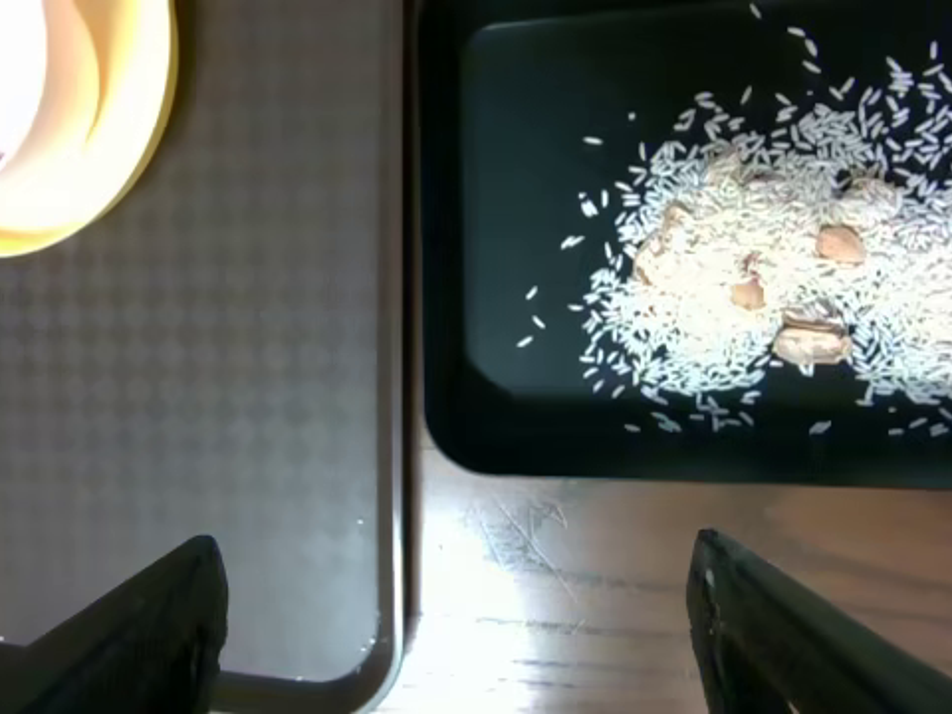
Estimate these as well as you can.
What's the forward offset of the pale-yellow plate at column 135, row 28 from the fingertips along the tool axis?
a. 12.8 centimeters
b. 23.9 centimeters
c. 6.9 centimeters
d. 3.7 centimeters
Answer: b
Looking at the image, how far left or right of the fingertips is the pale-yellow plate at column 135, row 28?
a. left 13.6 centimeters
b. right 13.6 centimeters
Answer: a
